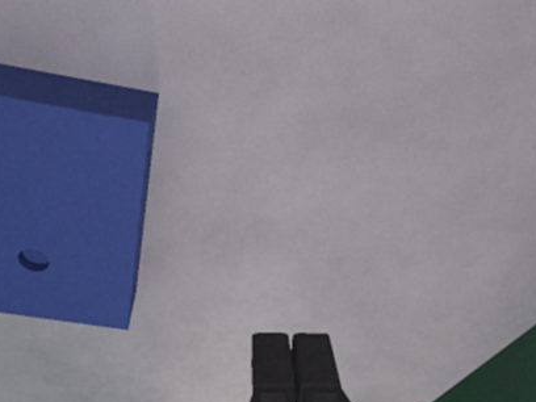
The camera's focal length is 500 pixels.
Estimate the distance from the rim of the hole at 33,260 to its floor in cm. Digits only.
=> 0.6
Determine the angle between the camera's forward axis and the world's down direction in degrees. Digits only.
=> 36
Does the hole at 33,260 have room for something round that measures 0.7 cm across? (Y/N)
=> Y
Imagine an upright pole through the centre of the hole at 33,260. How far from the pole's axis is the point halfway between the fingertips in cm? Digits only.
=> 12.4
